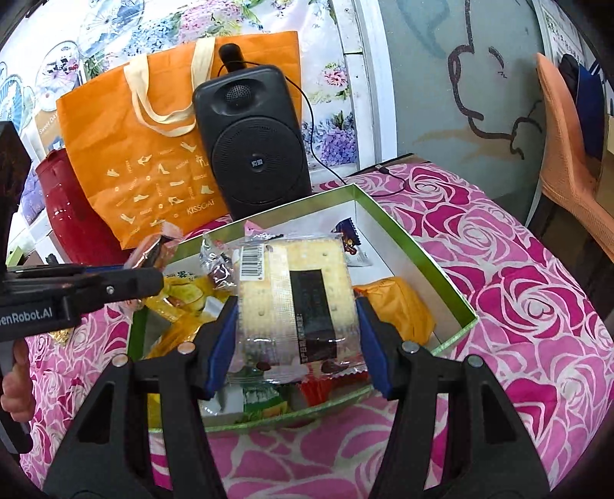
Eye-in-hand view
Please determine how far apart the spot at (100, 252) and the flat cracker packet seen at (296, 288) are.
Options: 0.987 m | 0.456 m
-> 0.456 m
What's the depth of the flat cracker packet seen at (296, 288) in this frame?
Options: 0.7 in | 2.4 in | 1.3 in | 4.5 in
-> 4.5 in
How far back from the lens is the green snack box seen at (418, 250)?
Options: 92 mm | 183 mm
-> 183 mm
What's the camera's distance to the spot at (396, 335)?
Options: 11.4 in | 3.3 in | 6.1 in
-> 3.3 in
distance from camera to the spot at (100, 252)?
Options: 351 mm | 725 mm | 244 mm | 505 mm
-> 351 mm
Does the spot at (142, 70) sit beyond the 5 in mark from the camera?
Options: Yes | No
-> Yes
